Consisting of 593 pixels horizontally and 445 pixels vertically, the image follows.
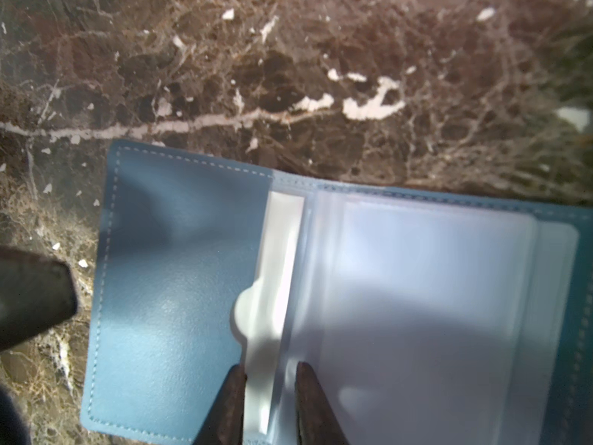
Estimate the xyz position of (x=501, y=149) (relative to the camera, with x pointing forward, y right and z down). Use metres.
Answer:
(0.090, 0.064, -0.022)

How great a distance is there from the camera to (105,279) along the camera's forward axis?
95 mm

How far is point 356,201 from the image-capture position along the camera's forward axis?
0.306ft

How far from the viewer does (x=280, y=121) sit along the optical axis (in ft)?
0.358

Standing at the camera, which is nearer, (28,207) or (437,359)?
(437,359)

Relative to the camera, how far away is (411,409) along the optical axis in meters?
0.087

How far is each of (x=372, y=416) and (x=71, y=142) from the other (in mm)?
202

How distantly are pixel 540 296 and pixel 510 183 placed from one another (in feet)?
0.107

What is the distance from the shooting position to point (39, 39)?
6.10 inches

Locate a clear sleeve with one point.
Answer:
(273, 271)

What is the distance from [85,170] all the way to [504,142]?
195 millimetres

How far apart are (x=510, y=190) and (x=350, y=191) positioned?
4.8cm

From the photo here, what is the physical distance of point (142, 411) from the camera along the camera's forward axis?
0.312ft

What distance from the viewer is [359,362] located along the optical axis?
0.296 feet

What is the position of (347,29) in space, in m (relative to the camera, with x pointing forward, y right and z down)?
(0.105, 0.019, -0.070)

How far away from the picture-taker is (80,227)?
136 millimetres

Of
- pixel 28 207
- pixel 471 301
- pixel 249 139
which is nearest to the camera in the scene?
pixel 471 301

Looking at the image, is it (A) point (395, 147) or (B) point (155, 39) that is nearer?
(A) point (395, 147)
